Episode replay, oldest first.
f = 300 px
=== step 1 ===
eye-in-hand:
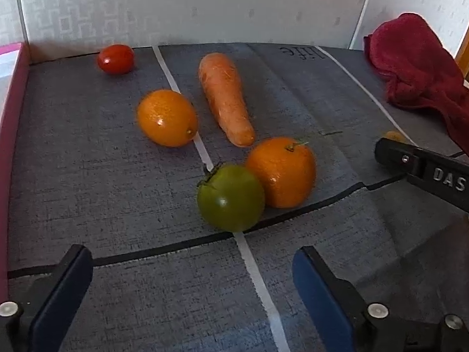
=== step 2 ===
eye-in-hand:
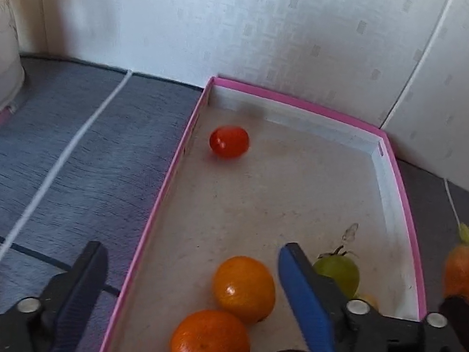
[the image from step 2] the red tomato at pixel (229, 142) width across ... 3.1 centimetres
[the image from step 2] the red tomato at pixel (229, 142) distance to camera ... 22.0 centimetres
